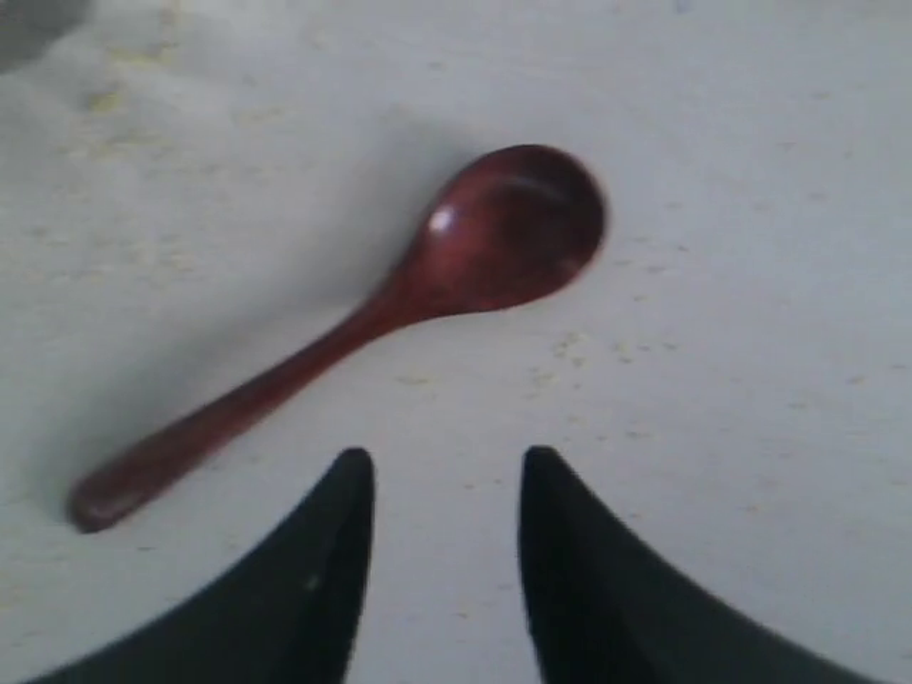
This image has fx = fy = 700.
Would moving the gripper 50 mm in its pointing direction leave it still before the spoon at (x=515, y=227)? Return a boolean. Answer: true
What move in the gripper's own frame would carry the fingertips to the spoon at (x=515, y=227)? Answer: 0.8 in to the right, 1.0 in up, 3.6 in forward
